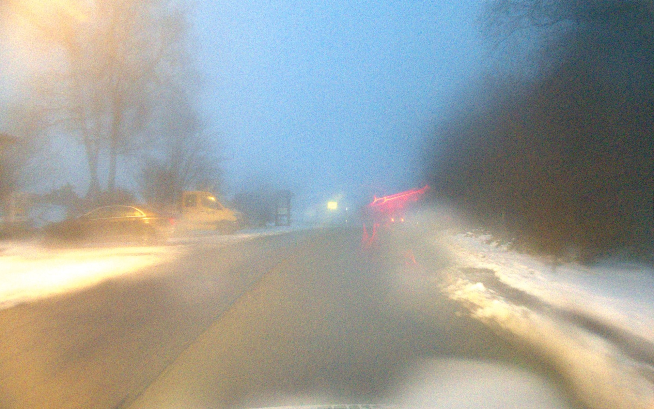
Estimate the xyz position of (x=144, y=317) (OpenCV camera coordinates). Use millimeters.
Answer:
(-2495, 1467, 7310)

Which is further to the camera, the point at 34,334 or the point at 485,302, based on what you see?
the point at 485,302

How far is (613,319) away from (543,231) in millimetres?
7211

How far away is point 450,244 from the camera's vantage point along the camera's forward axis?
1977cm

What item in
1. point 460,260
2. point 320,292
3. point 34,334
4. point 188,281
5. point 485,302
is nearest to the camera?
point 34,334

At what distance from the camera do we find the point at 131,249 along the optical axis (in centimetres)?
1727

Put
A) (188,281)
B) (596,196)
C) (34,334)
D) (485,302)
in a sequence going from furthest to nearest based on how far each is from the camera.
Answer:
(596,196), (188,281), (485,302), (34,334)

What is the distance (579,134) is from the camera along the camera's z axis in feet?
39.8

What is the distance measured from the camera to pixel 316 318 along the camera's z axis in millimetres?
7464

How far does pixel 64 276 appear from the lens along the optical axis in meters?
10.6

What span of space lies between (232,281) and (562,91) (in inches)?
323

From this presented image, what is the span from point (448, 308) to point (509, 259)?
5.71m

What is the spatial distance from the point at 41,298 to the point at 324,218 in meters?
55.3

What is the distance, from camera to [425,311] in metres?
8.06

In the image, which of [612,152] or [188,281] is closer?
[188,281]

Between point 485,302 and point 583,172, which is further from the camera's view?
point 583,172

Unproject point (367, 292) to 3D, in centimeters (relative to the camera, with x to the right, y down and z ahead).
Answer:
(61, 152, 961)

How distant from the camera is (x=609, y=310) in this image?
7296mm

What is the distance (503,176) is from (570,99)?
3.10 metres

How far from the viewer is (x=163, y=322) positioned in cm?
690

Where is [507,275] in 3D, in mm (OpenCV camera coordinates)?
(3683, 1487, 11558)

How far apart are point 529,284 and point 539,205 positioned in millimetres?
3856

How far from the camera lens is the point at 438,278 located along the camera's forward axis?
11.5 m
